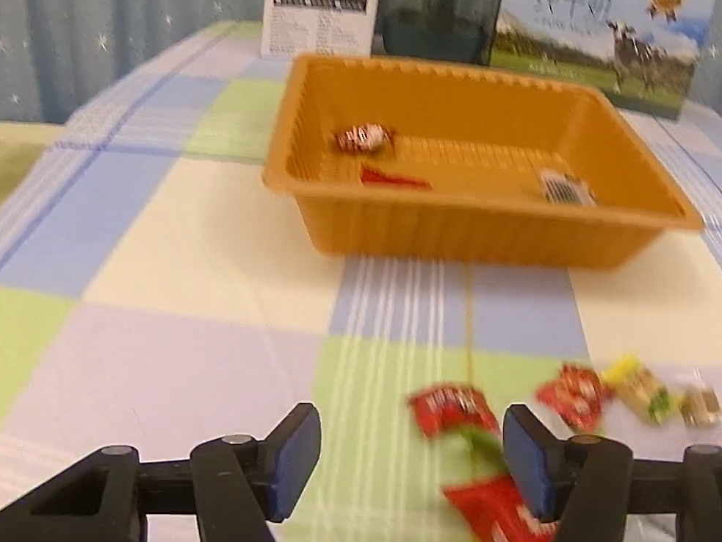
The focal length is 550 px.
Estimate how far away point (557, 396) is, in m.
0.26
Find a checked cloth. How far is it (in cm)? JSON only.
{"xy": [171, 272], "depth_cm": 30.8}
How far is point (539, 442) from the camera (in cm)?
10.7
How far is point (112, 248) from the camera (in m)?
0.31
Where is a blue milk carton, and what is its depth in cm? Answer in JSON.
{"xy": [604, 18], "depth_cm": 58.8}
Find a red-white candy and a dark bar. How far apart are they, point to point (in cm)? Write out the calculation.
Red-white candy: pixel (363, 137), depth: about 42.9 cm
Dark bar: pixel (564, 186), depth: about 40.7 cm
Offset across the image: about 16.2 cm
Depth offset = 42.9 - 40.7 = 2.2 cm
Distance = sqrt(offset across the image^2 + depth offset^2) = sqrt(16.2^2 + 2.2^2) = 16.3 cm
